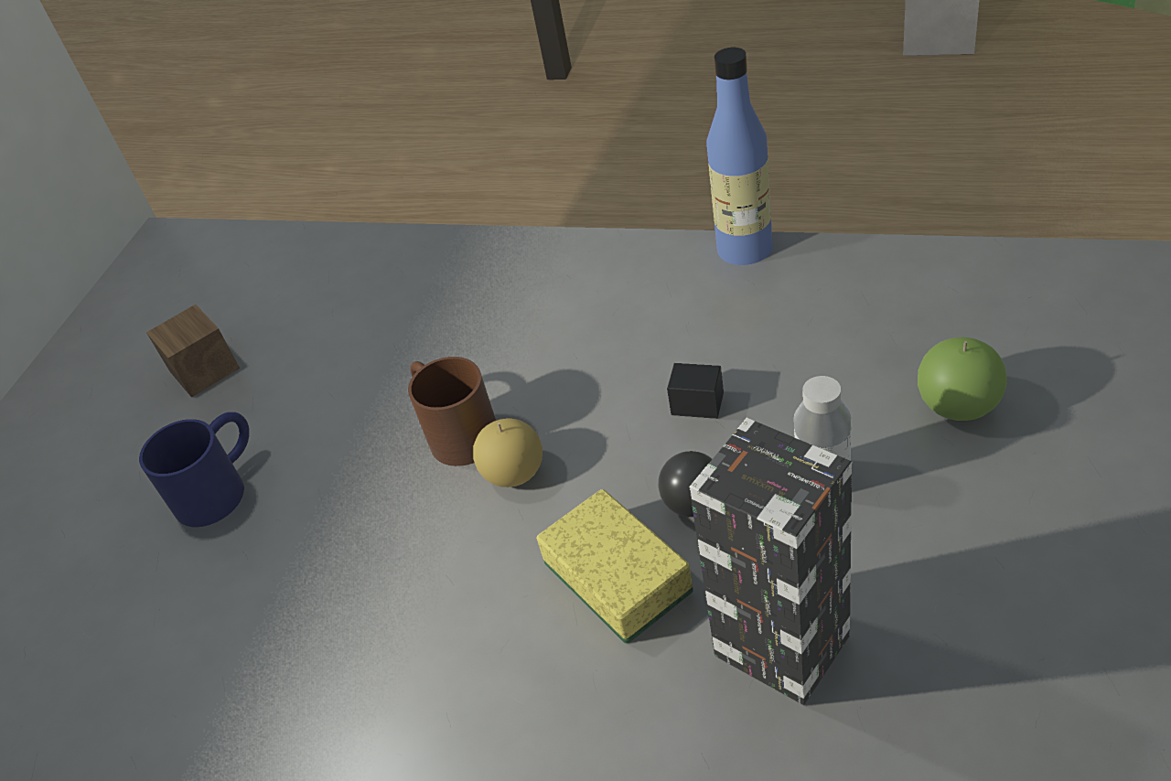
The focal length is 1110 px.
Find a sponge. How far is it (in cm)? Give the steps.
Position in the image: (616, 565)
Endpoints: (566, 514), (666, 612)
Size in pixels = sqrt((666 - 566)^2 + (612 - 514)^2) = 140 px
True size: about 11.8 cm
Distance = focal length * true size / size in pixels = 1110 * 11.8 / 140 = 93.6 cm
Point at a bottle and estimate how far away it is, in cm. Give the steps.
Position in the image: (738, 166)
Endpoints: (708, 158), (767, 153)
Size in pixels = sqrt((767 - 708)^2 + (158 - 153)^2) = 59 px
True size: about 5.8 cm
Distance = focal length * true size / size in pixels = 1110 * 5.8 / 59 = 109.1 cm
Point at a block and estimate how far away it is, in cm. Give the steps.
Position in the image: (695, 390)
Endpoints: (667, 388), (722, 392)
Size in pixels = sqrt((722 - 667)^2 + (392 - 388)^2) = 55 px
True size: about 5.1 cm
Distance = focal length * true size / size in pixels = 1110 * 5.1 / 55 = 102.9 cm
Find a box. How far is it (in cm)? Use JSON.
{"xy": [776, 556], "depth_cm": 71.0}
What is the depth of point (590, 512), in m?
0.938
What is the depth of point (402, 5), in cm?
380.6
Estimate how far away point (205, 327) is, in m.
1.168
